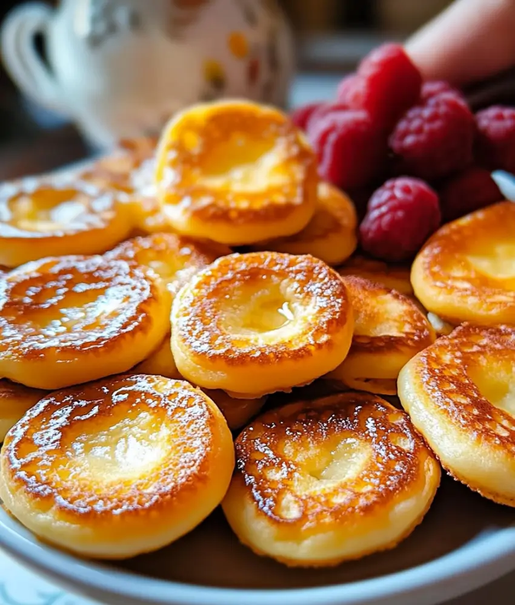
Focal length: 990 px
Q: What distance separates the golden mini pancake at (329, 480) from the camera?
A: 208 mm
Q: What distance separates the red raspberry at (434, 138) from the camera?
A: 270 mm
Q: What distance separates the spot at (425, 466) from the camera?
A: 208 mm
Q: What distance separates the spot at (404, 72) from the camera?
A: 280 mm
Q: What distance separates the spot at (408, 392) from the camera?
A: 218 mm
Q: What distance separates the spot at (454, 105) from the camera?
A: 272 mm
